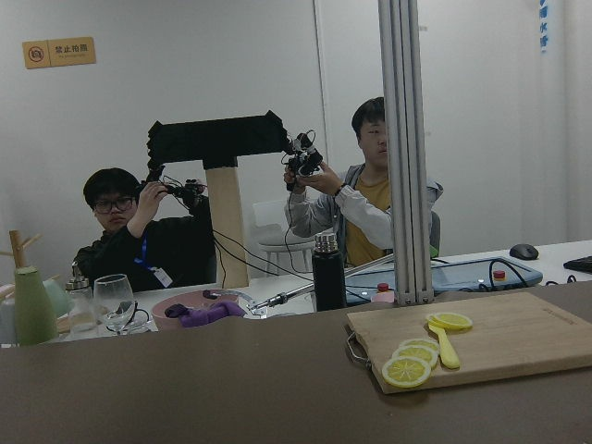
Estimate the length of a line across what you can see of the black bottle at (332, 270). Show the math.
Real size ≈ 6.5 cm
Endpoints: (313, 272), (343, 270)
Apparent size = √((343 - 313)² + (272 - 270)²) = 30 px
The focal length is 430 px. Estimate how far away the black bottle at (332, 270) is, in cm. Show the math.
Depth = focal length · real size / apparent size = 430 · 6.5 / 30 = 93.2 cm
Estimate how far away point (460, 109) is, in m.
2.685
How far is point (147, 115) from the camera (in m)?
2.560
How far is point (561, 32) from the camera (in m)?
2.301
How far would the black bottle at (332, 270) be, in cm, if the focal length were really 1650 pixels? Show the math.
Depth = focal length · real size / apparent size = 1650 · 6.5 / 30 = 357.5 cm
